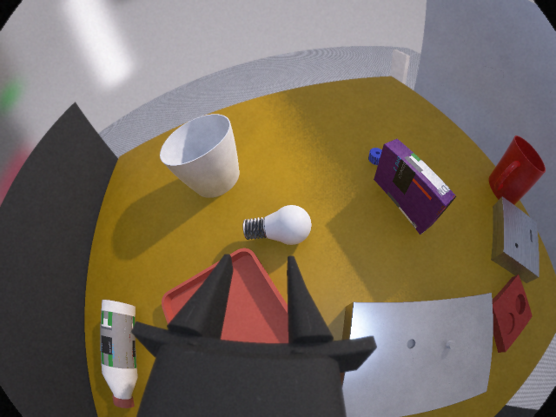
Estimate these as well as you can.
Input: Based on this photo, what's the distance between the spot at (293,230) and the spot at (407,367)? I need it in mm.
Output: 180
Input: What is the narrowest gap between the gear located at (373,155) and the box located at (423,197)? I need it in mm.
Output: 18
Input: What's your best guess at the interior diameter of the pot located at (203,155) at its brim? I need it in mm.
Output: 107
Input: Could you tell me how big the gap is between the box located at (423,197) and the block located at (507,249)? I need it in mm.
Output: 121
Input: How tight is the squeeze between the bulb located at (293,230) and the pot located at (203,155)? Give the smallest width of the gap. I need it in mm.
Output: 74
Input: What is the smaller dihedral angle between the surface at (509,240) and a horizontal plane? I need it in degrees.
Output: 0
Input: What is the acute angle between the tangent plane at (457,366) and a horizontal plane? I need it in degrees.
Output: 0
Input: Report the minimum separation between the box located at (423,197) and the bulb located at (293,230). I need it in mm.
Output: 121
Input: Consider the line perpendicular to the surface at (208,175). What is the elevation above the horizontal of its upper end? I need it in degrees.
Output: 9
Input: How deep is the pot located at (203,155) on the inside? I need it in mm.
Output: 86
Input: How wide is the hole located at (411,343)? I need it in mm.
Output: 9
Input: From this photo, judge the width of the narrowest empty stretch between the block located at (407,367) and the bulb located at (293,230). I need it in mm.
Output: 86
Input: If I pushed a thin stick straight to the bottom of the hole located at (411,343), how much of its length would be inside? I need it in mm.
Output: 5
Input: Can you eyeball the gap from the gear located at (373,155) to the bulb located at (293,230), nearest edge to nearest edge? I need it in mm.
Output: 147
